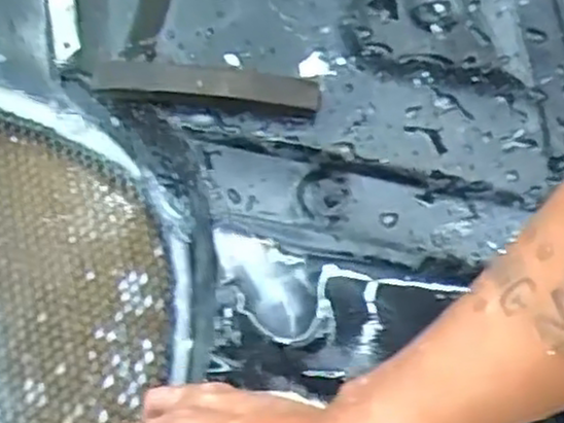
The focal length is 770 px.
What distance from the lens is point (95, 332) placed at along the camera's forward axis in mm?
443

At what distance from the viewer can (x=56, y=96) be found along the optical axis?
0.516m

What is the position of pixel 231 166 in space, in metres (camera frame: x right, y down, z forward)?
(-0.030, -0.027, 0.451)

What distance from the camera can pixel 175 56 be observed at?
0.484m

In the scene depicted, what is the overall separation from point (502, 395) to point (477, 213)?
7.12 inches

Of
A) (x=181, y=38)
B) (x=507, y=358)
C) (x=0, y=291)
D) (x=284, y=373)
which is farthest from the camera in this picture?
(x=181, y=38)

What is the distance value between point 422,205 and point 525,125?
0.084 metres

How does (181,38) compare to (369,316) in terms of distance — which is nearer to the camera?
(369,316)

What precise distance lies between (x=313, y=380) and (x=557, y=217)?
0.591 feet

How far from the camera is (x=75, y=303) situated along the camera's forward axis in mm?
449

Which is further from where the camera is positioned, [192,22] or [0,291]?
[192,22]

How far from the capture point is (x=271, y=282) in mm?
427

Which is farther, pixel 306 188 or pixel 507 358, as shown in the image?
pixel 306 188

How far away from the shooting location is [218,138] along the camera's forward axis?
18.13 inches

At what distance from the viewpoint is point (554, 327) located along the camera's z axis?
25.4cm

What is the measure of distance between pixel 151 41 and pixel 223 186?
124mm

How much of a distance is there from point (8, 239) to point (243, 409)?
20.3 centimetres

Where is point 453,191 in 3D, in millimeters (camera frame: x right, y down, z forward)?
(98, -11, 445)

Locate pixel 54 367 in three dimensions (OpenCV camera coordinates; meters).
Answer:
(-0.129, 0.089, 0.430)

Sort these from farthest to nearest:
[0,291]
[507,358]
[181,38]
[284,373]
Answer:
[181,38], [0,291], [284,373], [507,358]

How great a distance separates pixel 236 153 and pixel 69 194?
11.3 centimetres

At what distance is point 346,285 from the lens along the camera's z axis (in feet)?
1.381

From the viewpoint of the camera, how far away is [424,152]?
454mm
